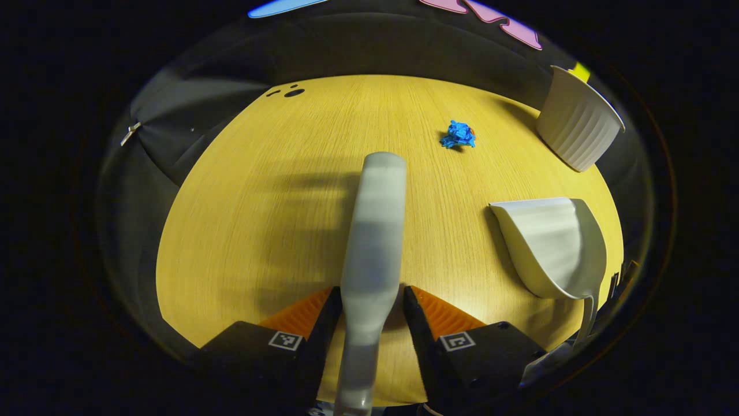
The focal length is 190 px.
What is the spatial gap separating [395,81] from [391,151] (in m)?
0.309

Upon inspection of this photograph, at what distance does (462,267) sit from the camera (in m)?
0.152

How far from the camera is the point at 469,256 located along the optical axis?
0.512 ft

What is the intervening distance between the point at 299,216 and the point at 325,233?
0.035 m

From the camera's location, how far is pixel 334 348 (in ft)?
0.379

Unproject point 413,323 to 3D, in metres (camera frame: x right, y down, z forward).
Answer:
(0.029, 0.083, 0.098)

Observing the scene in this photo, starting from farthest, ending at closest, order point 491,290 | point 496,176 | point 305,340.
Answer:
point 496,176 → point 491,290 → point 305,340

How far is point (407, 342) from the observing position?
0.118 metres

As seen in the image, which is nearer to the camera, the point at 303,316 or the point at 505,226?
the point at 303,316

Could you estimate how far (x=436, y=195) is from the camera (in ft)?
0.619

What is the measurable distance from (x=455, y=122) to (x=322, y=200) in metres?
0.221

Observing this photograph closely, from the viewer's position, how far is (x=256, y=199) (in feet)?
0.621

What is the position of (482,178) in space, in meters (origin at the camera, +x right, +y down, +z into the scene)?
(0.145, -0.049, 0.200)

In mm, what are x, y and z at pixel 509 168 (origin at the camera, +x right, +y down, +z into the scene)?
(208, -73, 208)

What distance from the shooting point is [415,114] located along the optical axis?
0.262m

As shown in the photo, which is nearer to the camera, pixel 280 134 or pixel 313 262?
pixel 313 262

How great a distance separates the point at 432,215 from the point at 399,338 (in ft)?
0.448

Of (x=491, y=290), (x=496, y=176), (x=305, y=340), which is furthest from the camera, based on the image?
(x=496, y=176)

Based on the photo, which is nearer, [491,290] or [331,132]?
[491,290]

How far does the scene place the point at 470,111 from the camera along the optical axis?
277 mm

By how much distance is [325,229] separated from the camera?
0.172 m

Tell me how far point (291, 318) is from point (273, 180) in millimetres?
178

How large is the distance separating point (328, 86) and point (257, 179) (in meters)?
0.328
